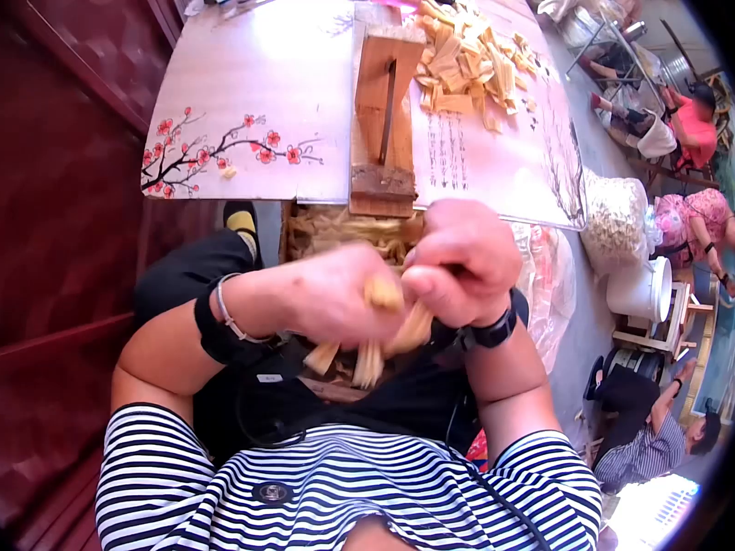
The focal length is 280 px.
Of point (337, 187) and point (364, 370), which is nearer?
point (364, 370)

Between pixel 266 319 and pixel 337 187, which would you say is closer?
pixel 266 319

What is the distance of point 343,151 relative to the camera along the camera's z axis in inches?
10.17

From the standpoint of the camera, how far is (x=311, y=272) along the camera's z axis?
18.0 centimetres

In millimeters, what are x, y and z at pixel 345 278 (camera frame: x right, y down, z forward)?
(-14, 2, 178)

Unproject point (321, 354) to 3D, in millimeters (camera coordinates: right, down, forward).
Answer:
(-33, 59, 201)

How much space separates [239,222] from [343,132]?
0.465m

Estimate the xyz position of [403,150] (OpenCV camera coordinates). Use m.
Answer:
(0.036, -0.119, 0.249)

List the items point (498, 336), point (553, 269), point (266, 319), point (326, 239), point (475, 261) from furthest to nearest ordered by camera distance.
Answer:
point (553, 269) → point (326, 239) → point (498, 336) → point (266, 319) → point (475, 261)

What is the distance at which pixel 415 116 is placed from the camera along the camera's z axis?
27.2cm

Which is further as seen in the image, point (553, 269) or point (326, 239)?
point (553, 269)

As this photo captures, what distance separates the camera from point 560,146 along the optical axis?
0.328 meters

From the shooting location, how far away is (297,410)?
37.6cm

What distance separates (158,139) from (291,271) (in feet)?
0.755

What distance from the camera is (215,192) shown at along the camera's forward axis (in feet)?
0.773

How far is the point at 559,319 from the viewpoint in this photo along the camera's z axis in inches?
23.23

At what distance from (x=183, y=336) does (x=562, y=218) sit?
1.581ft

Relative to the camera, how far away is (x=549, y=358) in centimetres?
60.5

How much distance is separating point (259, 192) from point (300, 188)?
40 mm

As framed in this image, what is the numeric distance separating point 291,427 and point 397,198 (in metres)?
0.330

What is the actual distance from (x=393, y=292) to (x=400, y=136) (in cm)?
15.8

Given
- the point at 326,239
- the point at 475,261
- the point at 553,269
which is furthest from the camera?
the point at 553,269

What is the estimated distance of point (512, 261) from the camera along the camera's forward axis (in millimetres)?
156
